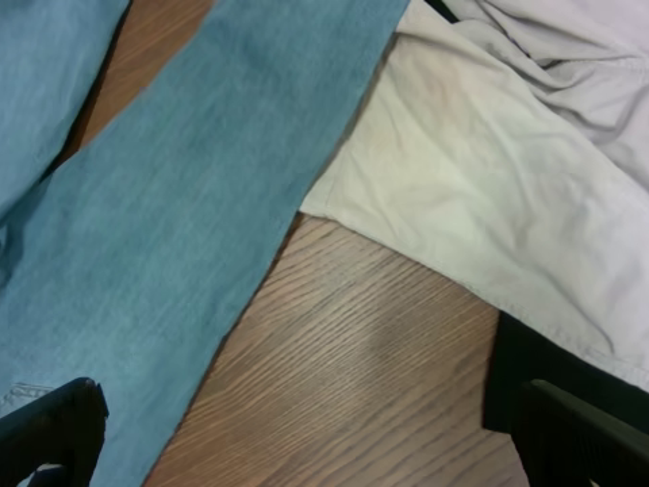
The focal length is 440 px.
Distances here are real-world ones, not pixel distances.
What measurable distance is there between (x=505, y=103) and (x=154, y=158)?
29.1 cm

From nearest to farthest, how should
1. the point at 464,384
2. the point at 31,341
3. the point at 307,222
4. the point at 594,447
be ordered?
the point at 594,447 < the point at 464,384 < the point at 307,222 < the point at 31,341

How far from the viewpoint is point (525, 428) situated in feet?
0.304

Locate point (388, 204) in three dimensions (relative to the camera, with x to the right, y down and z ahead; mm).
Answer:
(49, -30, 341)

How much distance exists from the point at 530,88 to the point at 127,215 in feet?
1.112

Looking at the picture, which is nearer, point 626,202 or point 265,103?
point 626,202

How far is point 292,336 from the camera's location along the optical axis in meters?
0.351

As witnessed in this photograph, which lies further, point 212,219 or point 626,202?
point 212,219

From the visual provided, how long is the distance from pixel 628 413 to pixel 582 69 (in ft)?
0.758

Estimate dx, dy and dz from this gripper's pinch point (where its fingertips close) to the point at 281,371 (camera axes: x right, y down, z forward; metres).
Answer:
(-0.031, 0.067, 0.254)

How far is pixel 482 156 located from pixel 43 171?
1.294 ft

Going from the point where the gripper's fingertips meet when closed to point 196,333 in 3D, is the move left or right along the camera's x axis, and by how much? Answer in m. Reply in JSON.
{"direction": "left", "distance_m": 0.104}

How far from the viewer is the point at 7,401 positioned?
15.37 inches

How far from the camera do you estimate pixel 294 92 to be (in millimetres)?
369

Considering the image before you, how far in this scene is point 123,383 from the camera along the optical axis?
372 mm

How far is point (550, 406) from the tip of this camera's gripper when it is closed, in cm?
4.8

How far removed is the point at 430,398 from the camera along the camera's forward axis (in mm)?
328

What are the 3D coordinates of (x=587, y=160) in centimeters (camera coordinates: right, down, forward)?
(17.0, -5.4, 28.8)

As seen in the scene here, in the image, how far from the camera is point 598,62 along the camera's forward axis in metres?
0.288

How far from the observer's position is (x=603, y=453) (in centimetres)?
6.9

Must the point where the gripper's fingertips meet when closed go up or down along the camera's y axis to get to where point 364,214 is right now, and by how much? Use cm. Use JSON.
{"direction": "up", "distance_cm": 5.7}

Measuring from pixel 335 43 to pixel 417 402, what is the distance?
28.9 centimetres

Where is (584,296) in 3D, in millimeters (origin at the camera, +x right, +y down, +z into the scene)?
(172, 35, 295)

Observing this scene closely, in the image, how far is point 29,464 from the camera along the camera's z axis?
2.72 inches

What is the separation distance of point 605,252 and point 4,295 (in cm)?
50.0

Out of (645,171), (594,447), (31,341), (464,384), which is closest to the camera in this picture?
(594,447)

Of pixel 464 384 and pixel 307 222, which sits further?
pixel 307 222
